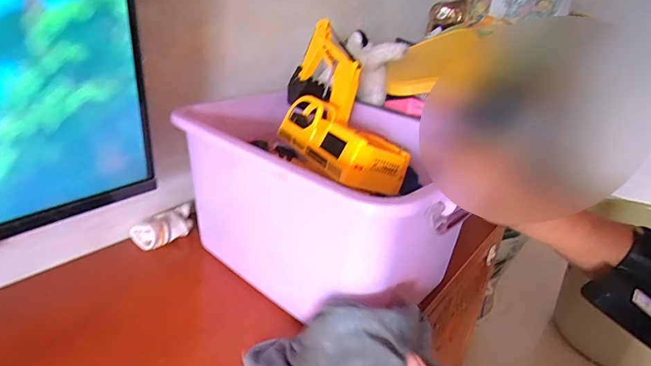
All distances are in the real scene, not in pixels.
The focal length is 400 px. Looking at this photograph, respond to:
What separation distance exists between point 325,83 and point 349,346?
362 mm

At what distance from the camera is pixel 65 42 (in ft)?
1.137

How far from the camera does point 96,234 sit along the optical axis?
20.53 inches

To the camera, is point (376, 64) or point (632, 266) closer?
point (632, 266)

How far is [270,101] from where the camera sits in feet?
1.956

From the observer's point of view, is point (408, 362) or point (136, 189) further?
point (136, 189)

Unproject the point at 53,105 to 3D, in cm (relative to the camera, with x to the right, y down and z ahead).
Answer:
(-23.9, -6.8, 35.4)

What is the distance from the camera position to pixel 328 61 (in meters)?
0.553

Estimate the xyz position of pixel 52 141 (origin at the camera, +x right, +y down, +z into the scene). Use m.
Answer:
(-0.247, -0.037, 0.364)

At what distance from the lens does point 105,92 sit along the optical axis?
1.264ft

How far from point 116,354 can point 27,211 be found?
15.6 centimetres

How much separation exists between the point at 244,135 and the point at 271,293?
0.221 meters

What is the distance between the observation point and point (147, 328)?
1.368 ft

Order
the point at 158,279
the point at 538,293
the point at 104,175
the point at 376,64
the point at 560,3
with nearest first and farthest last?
the point at 104,175 → the point at 158,279 → the point at 376,64 → the point at 560,3 → the point at 538,293

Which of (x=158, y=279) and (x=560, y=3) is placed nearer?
(x=158, y=279)

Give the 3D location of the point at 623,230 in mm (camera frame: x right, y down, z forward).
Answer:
(269, 43, 361)

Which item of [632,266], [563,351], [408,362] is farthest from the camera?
[563,351]

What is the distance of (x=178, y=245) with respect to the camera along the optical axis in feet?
1.820

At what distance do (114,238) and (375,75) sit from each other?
0.440m

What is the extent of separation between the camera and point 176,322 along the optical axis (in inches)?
16.70

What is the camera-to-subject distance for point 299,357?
347 mm

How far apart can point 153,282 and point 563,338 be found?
1.069 meters

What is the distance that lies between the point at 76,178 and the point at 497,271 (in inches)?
36.82
